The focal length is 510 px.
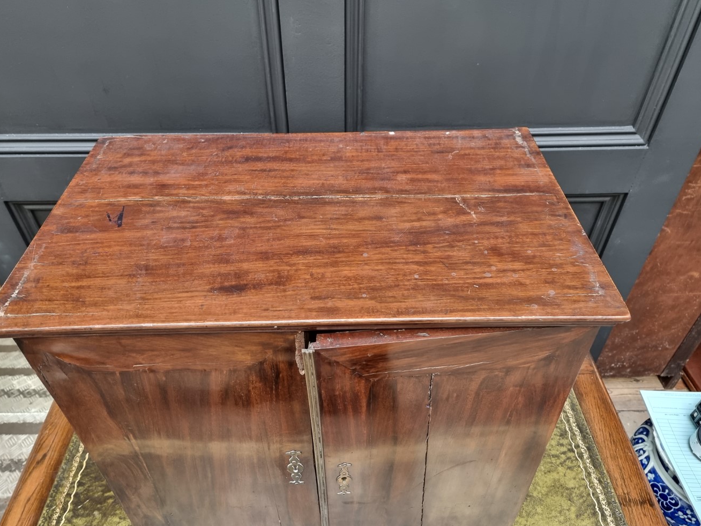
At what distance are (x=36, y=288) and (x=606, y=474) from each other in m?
1.12

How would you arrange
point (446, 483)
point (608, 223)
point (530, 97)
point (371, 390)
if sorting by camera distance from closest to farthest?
point (371, 390) < point (446, 483) < point (530, 97) < point (608, 223)

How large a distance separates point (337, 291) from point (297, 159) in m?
0.30

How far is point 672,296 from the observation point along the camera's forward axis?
1424mm

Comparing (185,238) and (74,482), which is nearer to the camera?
(185,238)

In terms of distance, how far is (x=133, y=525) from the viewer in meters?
0.91

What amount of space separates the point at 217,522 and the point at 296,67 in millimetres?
834

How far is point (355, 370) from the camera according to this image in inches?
24.8

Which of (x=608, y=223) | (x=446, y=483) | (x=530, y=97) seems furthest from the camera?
(x=608, y=223)

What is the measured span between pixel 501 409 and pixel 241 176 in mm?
512

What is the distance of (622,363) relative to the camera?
1.63m

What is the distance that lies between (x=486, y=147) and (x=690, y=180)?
2.09ft

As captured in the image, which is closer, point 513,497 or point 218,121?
point 513,497

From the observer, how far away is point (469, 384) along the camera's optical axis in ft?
2.21

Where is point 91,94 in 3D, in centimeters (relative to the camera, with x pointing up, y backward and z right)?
(33, -100, -51)

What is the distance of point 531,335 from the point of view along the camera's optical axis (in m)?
0.63

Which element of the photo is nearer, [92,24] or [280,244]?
[280,244]

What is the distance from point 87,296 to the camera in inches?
24.3

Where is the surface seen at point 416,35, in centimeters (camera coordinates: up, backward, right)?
(42, -94, 12)

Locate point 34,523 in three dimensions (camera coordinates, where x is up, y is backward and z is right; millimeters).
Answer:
(-511, -1004, -621)

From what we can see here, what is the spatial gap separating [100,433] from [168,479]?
142 millimetres

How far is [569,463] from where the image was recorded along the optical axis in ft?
3.71

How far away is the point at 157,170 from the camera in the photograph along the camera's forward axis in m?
0.80
